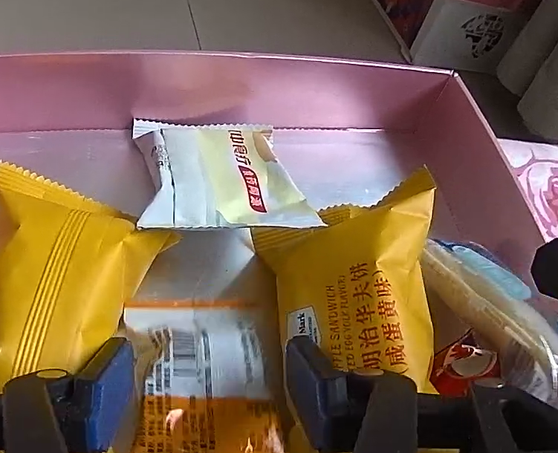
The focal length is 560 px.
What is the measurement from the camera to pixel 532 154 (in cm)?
32.5

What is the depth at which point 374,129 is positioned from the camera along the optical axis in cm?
28.1

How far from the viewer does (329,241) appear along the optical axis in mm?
185

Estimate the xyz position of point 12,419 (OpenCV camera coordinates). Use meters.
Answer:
(-0.042, 0.031, 0.077)

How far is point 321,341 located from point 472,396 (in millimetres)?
77

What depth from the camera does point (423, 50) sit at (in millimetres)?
879

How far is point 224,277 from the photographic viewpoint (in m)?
0.202

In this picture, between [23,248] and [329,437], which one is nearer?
[329,437]

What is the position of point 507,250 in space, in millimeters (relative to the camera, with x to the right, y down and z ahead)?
(102, 11, 233)

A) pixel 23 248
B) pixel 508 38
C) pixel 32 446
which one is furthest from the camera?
pixel 508 38

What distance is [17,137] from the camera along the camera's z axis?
21.8 cm

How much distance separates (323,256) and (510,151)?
0.195 metres

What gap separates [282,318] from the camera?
18.2 centimetres

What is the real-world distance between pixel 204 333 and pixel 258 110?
0.112 m

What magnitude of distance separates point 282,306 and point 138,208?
0.246 feet

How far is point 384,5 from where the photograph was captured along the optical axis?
0.953 m

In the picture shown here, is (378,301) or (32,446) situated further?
(378,301)
